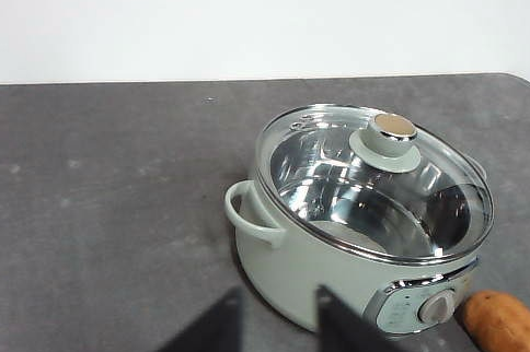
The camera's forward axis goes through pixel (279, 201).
Vector, fingertips to the potato, camera axes x right, y down, z forward, cm.

22.0, 9.7, 35.8

Position of the lid w.r.t. the fingertips, camera axes x right, y down, z forward, in cm.

7.3, -4.8, 44.0

